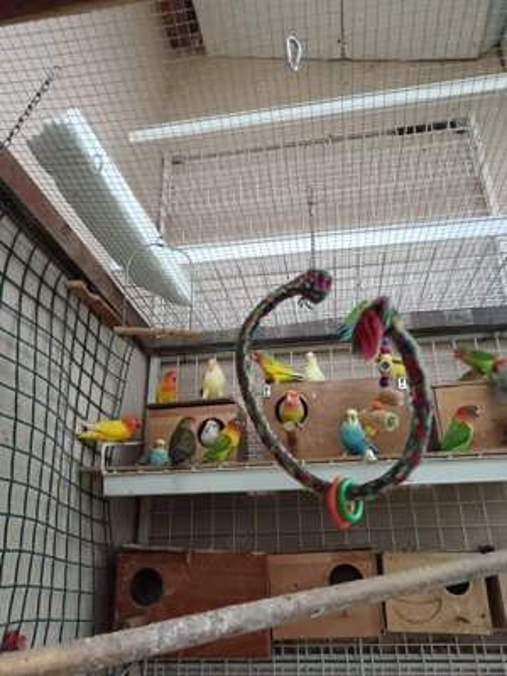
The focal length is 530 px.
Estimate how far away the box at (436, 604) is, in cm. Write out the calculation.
Edge pixels: (384, 603), (488, 603)
Physical span ≈ 20.9 cm
Apparent span = 488 - 384 = 104 px
Distance from the camera = focal length · physical span / apparent span = 530 · 20.9 / 104 = 106.5 cm
